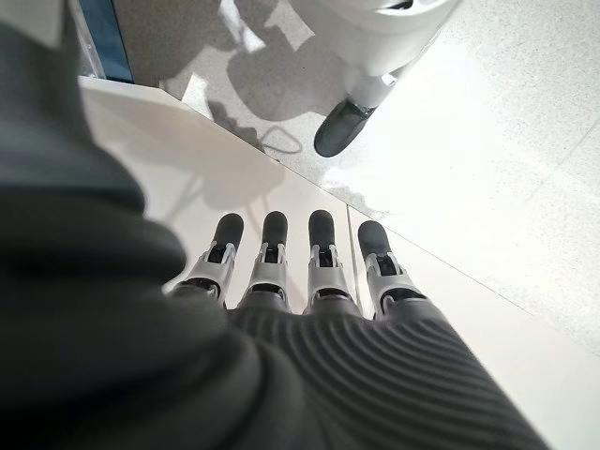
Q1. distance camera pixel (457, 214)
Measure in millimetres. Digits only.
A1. 552

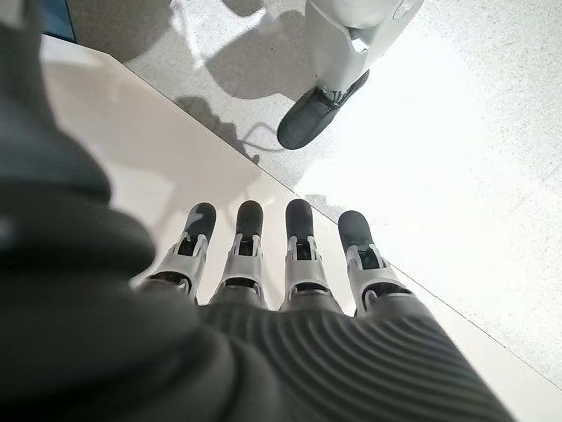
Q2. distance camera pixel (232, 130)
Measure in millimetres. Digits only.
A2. 536

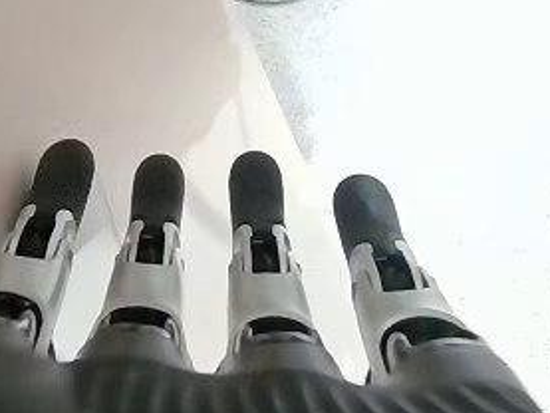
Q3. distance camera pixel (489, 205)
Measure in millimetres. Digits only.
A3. 577

